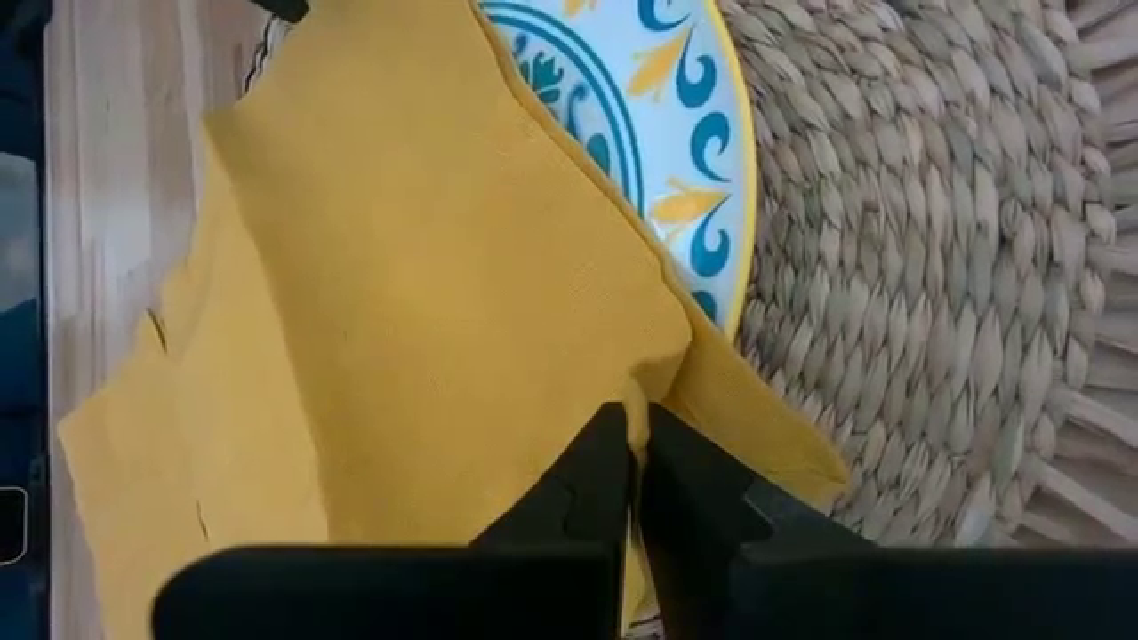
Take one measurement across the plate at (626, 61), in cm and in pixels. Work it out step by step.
Real size: about 4.0 cm
Edge pixels: (604, 170), (737, 67)
Size in pixels = sqrt((737 - 604)^2 + (170 - 67)^2) = 168 px
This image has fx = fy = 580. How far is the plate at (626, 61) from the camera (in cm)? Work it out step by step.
Distance = focal length * real size / size in pixels = 580 * 4.0 / 168 = 13.8 cm
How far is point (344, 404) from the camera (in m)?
0.185
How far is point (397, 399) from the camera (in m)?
0.177
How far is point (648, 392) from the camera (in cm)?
13.0
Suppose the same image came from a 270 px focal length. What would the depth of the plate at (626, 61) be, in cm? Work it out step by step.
Distance = focal length * real size / size in pixels = 270 * 4.0 / 168 = 6.4 cm
